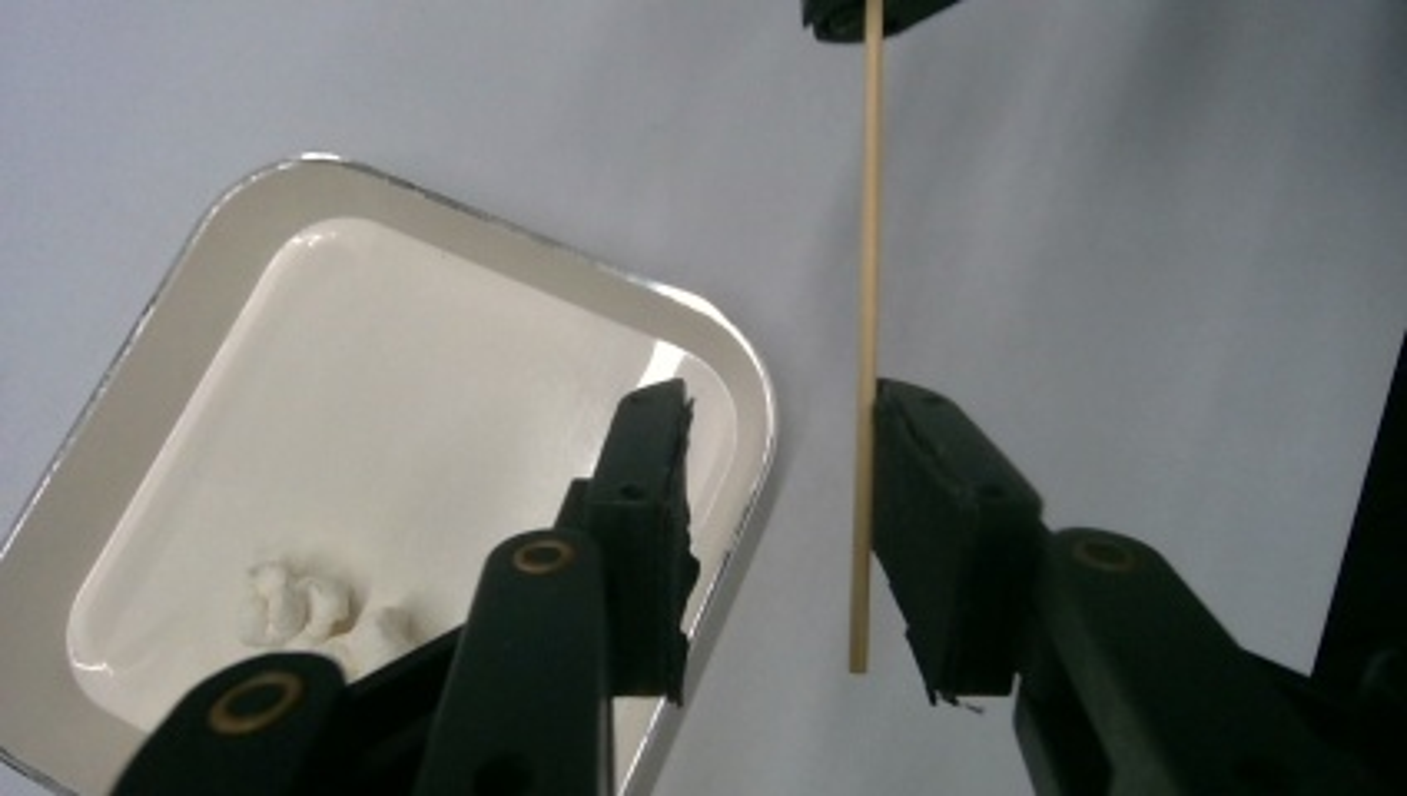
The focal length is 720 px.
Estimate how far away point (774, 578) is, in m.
0.168
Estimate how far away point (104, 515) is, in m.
0.174
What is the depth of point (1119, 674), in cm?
5.5
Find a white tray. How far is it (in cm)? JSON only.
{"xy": [383, 359], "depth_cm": 18.2}
